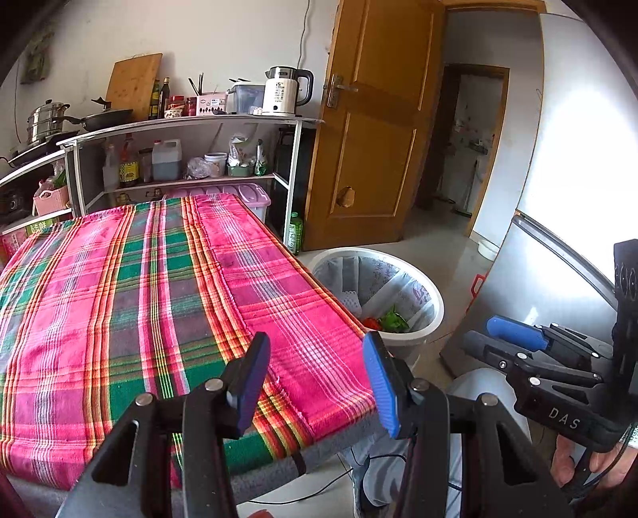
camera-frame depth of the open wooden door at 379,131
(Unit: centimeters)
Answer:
114.9 centimeters.
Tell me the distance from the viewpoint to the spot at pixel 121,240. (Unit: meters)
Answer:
0.321 meters.
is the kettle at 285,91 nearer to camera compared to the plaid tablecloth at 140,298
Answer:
No.
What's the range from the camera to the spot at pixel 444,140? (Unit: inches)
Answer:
92.8 inches.
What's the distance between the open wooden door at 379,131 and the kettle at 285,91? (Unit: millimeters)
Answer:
591 millimeters.
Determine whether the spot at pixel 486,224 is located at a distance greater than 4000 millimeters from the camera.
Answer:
No.
